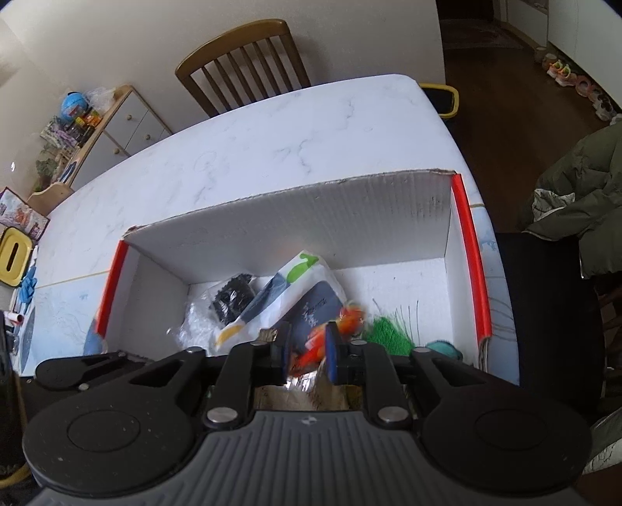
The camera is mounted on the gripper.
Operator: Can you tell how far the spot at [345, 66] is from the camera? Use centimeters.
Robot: 96.9 cm
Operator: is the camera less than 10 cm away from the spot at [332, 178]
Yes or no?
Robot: no
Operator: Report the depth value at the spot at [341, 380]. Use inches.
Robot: 3.7 in
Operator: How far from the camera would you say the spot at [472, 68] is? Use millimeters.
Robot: 1366 mm
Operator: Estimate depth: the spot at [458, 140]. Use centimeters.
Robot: 116.7 cm
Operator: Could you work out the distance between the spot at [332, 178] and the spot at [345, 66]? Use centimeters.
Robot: 95.1 cm
